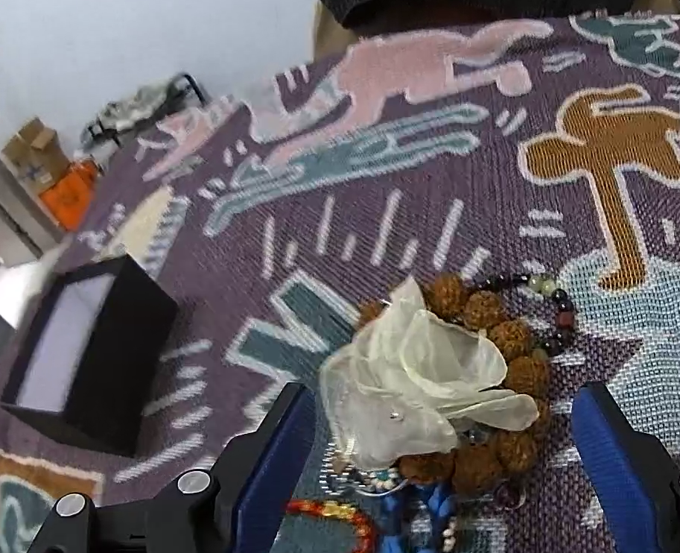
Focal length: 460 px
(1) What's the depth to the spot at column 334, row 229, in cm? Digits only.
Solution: 30.1
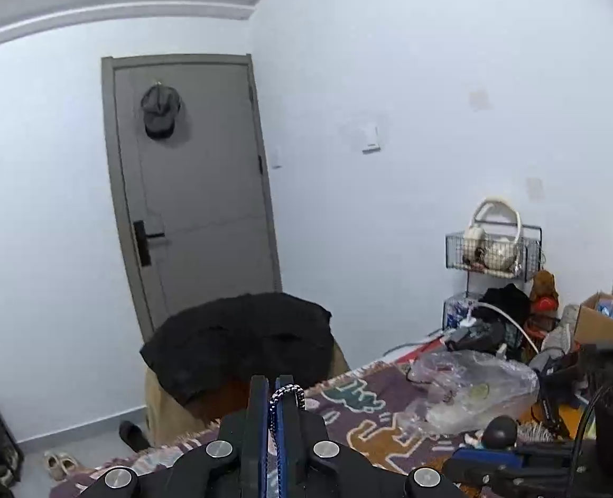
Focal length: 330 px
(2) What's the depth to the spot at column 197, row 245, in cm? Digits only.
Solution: 169.7
